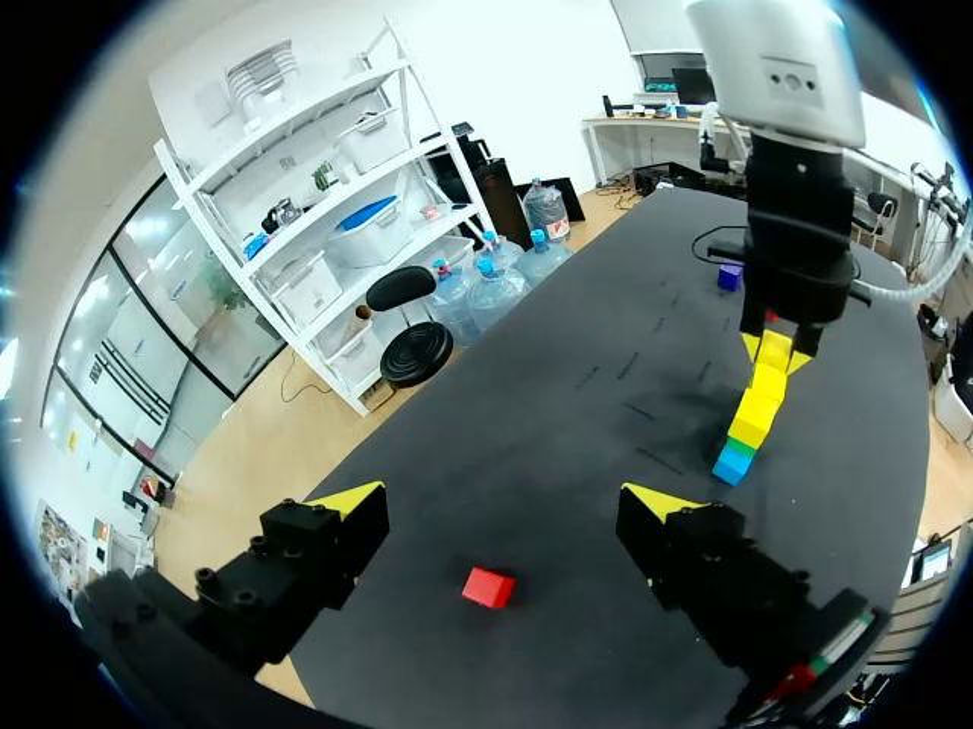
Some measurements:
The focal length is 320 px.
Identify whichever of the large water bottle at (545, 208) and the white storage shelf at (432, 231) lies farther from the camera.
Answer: large water bottle
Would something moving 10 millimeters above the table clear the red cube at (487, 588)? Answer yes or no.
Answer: No.
